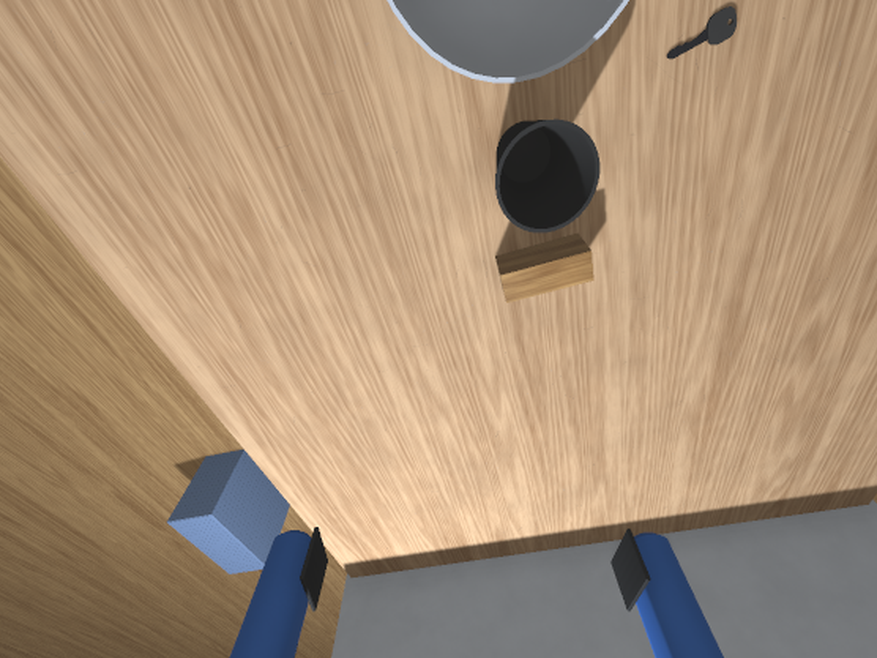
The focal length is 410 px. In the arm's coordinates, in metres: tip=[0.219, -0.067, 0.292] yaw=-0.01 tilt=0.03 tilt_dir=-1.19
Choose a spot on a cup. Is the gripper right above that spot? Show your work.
Cup: at (544, 174)
Where the gripper would land: (451, 210)
Error right in the picture ≈ 0.083 m
Error up in the picture ≈ 0.037 m
Picture right, in the arm's axes = (cos(yaw), sin(yaw)) = (cos(-0.01), sin(-0.01)) = (1.000, -0.010)
Picture up, in the arm's axes = (-sin(yaw), cos(yaw)) = (0.010, 1.000)
Move = error right × picture right + error up × picture up = 0.083 × (1.000, -0.010) + 0.037 × (0.010, 1.000) = (0.083, 0.036) m
New position = tip + move = (0.219, -0.067) + (0.083, 0.036) = (0.302, -0.031) m
Length of the move = √(0.083² + 0.036²) = 0.090 m
Lined up (within 0.02 m)? 0.090 ≥ 0.02, so no
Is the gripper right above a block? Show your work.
Block: at (544, 267)
Where the gripper would land: (451, 210)
Error right in the picture ≈ 0.088 m
Error up in the picture ≈ -0.035 m
Picture right, in the arm's axes = (cos(yaw), sin(yaw)) = (cos(-0.01), sin(-0.01)) = (1.000, -0.010)
Picture up, in the arm's axes = (-sin(yaw), cos(yaw)) = (0.010, 1.000)
Move = error right × picture right + error up × picture up = 0.088 × (1.000, -0.010) + (-0.035) × (0.010, 1.000) = (0.088, -0.036) m
New position = tip + move = (0.219, -0.067) + (0.088, -0.036) = (0.307, -0.103) m
Length of the move = √(0.088² + (-0.036)²) = 0.095 m
Lined up (within 0.02 m)? 0.095 ≥ 0.02, so no
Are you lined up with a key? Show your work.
Key: at (712, 32)
Where the gripper would land: (451, 210)
Error right in the picture ≈ 0.198 m
Error up in the picture ≈ 0.140 m
Picture right, in the arm's axes = (cos(yaw), sin(yaw)) = (cos(-0.01), sin(-0.01)) = (1.000, -0.010)
Picture up, in the arm's axes = (-sin(yaw), cos(yaw)) = (0.010, 1.000)
Move = error right × picture right + error up × picture up = 0.198 × (1.000, -0.010) + 0.140 × (0.010, 1.000) = (0.199, 0.138) m
New position = tip + move = (0.219, -0.067) + (0.199, 0.138) = (0.418, 0.071) m
Length of the move = √(0.199² + 0.138²) = 0.242 m
Lined up (within 0.02 m)? 0.242 ≥ 0.02, so no
